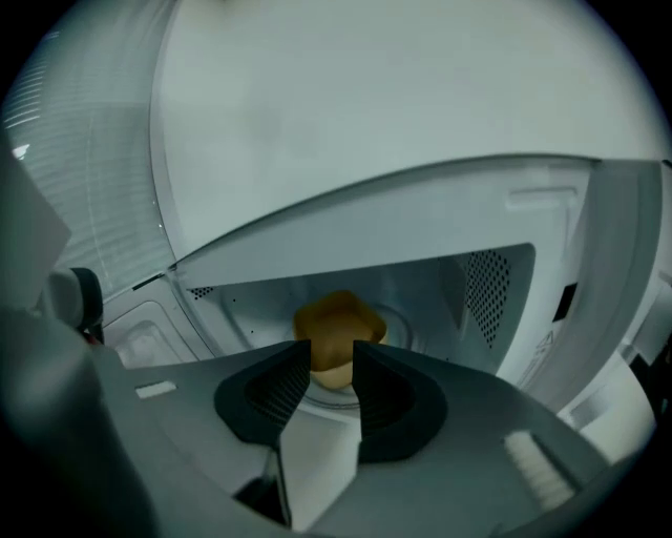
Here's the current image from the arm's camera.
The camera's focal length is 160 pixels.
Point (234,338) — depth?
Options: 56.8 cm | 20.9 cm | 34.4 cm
20.9 cm
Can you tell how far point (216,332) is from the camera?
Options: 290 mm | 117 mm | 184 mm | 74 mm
184 mm
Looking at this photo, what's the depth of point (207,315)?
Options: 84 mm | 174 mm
174 mm
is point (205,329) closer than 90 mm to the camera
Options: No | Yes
No
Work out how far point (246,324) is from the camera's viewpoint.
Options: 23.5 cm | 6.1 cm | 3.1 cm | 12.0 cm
23.5 cm
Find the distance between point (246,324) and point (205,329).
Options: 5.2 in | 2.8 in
2.8 in
